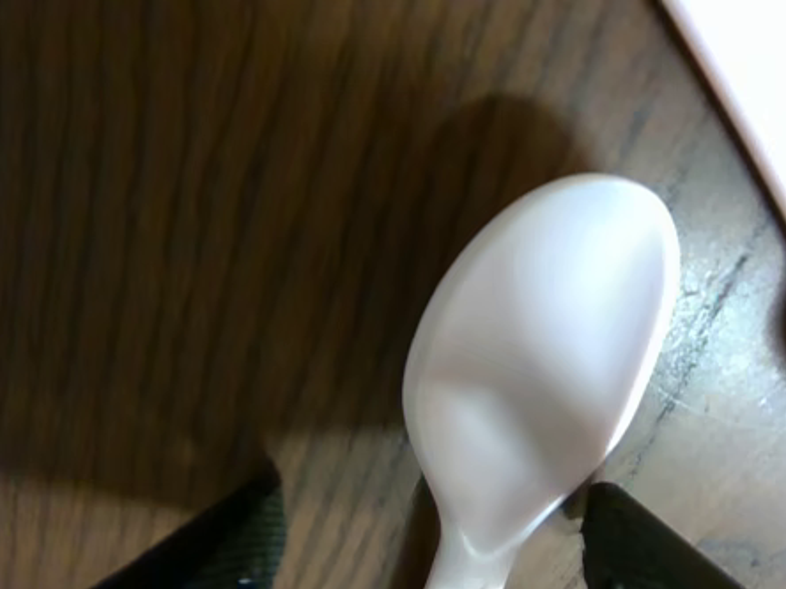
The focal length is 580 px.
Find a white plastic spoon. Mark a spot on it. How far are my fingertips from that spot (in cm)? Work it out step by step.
Where the fingertips would meet: at (429, 524), depth ≈ 9.5 cm
White plastic spoon: at (544, 324), depth ≈ 7.3 cm
Forward = object depth - fingertip depth = 7.3 - 9.5 = -2.2 cm
Right of the fingertips ≈ 1.5 cm
Down from the fingertips ≈ -3.4 cm
Total distance = √(forward² + right² + down²) = √((-2.2)² + 1.5² + (-3.4)²) = 4.3 cm
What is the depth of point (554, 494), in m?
0.085
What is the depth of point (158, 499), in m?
0.095
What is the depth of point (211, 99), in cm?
6.7
